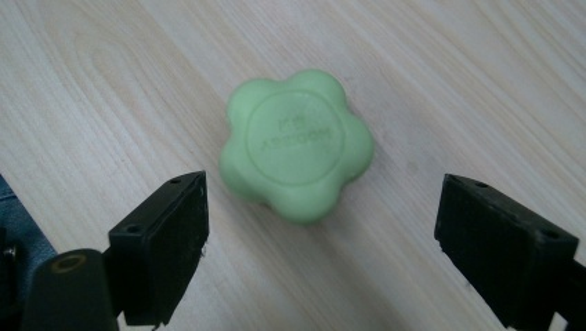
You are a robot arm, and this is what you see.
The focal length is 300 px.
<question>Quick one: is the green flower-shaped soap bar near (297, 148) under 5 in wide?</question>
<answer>Yes.</answer>
